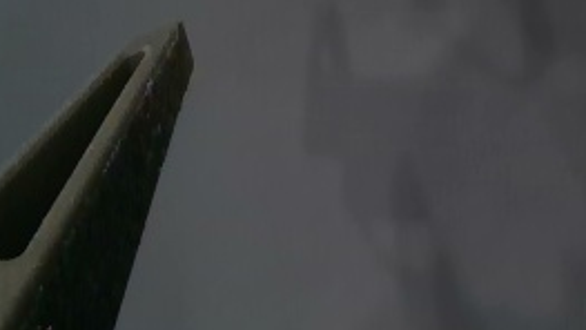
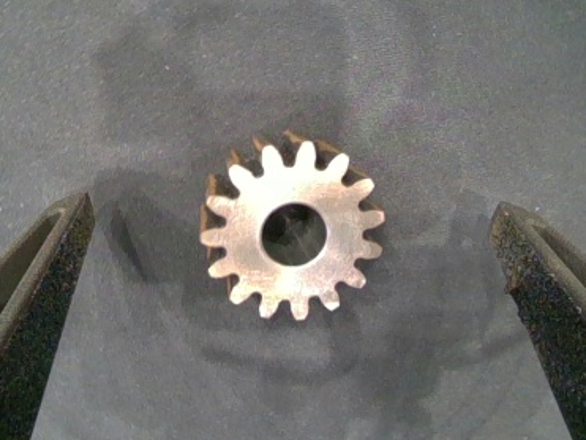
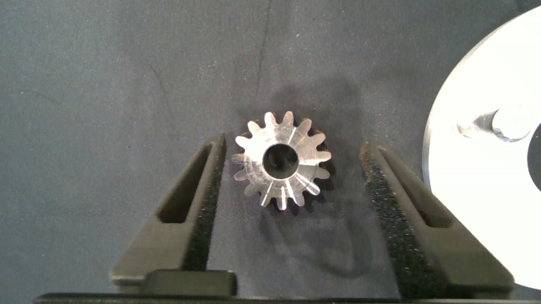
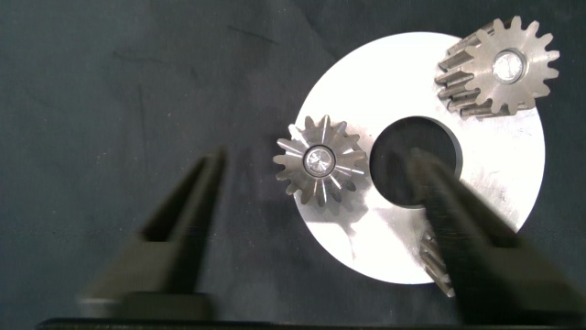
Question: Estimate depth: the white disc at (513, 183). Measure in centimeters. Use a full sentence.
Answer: From the lens, the white disc at (513, 183) is about 15.9 centimetres away.

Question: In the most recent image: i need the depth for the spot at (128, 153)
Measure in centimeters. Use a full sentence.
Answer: Relative to the camera, the spot at (128, 153) sits at a depth of 17.3 centimetres.

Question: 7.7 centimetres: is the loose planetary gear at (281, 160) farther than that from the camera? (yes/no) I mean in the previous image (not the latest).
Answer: yes

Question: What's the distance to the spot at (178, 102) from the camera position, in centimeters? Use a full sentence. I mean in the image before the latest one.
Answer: Along the camera's viewing axis, the spot at (178, 102) is 14.0 centimetres out.

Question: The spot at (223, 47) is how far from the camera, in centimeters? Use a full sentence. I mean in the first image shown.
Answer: The spot at (223, 47) lies at roughly 25.6 centimetres from the camera.

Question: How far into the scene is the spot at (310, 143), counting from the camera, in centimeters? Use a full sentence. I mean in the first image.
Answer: The estimated depth of the spot at (310, 143) from the camera is 24.3 centimetres.

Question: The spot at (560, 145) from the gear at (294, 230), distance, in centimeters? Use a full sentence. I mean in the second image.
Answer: The estimated distance from the gear at (294, 230) to the spot at (560, 145) is 8.0 centimetres.

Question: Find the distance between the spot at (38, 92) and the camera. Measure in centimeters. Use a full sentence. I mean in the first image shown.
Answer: Looking through the camera, the spot at (38, 92) is about 26.2 centimetres away.

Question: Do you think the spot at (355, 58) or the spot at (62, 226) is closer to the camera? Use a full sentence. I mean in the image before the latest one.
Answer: Depth-wise, of the spot at (355, 58) and the spot at (62, 226), the nearer is the spot at (355, 58).

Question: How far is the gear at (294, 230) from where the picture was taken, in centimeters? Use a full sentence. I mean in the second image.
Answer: The range from the camera to the gear at (294, 230) is 12.6 centimetres.

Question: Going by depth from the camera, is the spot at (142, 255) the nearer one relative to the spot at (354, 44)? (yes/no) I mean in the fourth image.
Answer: yes

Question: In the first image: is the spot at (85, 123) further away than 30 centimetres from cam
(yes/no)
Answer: no

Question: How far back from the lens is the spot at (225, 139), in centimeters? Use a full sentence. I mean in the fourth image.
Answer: Measured from the camera, the spot at (225, 139) is 17.0 centimetres away.

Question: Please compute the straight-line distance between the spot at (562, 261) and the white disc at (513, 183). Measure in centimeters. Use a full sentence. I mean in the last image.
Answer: The distance from the spot at (562, 261) to the white disc at (513, 183) is 6.0 centimetres.

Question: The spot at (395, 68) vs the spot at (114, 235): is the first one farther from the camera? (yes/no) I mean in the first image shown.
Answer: yes

